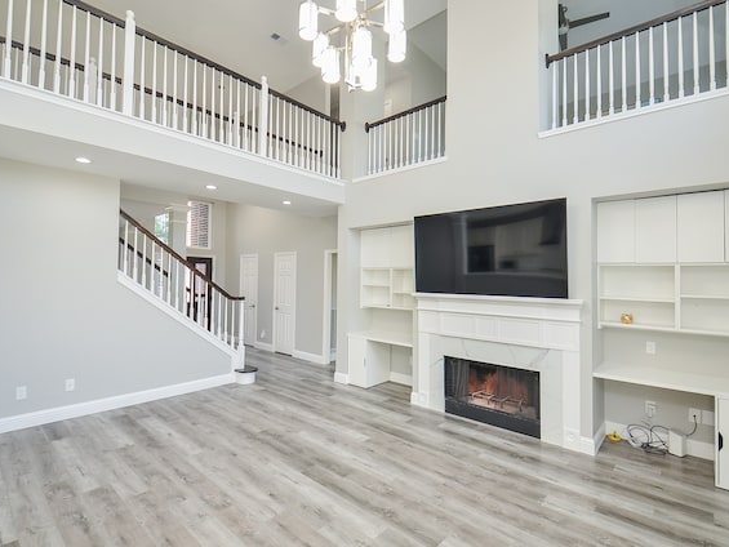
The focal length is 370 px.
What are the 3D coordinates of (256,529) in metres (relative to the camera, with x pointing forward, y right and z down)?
(2.40, -0.70, 1.65)

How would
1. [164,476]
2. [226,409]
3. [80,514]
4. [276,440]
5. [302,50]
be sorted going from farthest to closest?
[302,50] > [226,409] > [276,440] > [164,476] > [80,514]

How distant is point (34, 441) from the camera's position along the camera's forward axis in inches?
140

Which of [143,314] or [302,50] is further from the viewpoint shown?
[302,50]

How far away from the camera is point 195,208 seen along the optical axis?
923cm

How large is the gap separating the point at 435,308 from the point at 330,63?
2889mm

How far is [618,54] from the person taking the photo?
443 centimetres

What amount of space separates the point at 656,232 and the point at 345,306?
150 inches

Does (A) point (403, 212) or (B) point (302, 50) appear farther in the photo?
(B) point (302, 50)

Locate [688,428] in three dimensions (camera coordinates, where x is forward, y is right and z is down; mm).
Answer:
(3476, 3002, 1440)

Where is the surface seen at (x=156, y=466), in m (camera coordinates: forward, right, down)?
(3.16, -1.76, 1.64)

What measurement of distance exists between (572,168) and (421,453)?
3.09 meters

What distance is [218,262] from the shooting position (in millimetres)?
9279

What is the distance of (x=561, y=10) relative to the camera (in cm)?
491

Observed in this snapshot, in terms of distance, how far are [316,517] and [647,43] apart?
233 inches

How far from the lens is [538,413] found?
382 centimetres

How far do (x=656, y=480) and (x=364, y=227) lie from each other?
13.9 ft

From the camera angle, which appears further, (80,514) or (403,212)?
(403,212)

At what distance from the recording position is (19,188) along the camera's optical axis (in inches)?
153

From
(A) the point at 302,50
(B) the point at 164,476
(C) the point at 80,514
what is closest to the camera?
(C) the point at 80,514

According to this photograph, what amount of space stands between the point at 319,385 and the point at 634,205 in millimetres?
4462

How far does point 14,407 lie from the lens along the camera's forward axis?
151 inches

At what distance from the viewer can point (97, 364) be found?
434 cm
